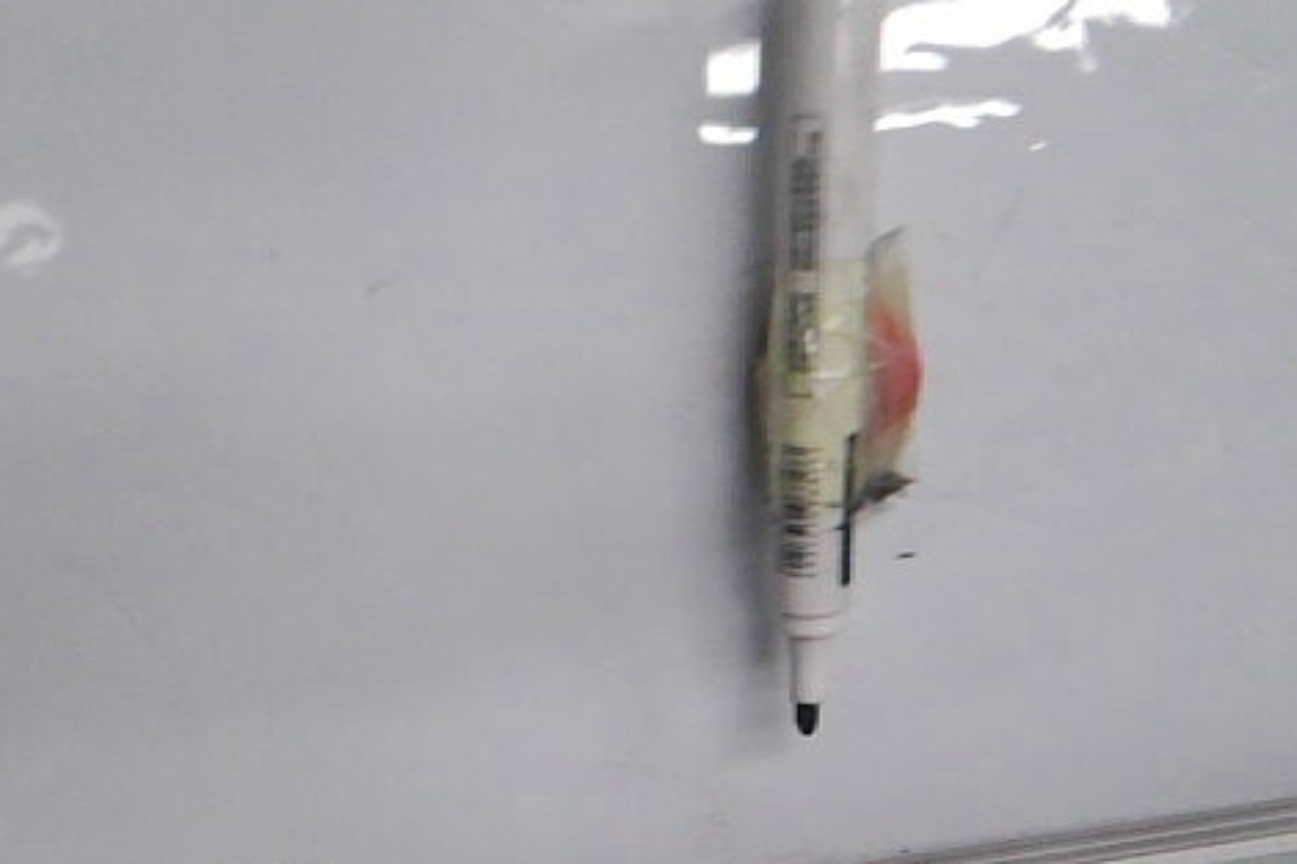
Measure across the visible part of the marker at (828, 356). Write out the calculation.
Physical span ≈ 1.6 cm
Edge pixels: (768, 354), (867, 358)
Span in the image = √((867 - 768)² + (358 - 354)²) = 99 px
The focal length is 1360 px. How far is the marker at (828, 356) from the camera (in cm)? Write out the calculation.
Distance = focal length × physical span / span in the image = 1360 × 1.6 / 99 = 22.0 cm
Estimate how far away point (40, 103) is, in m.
0.228
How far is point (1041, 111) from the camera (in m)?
0.234
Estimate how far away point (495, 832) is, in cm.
28.3
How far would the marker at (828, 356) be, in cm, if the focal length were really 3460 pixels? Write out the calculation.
Distance = focal length × physical span / span in the image = 3460 × 1.6 / 99 = 55.9 cm
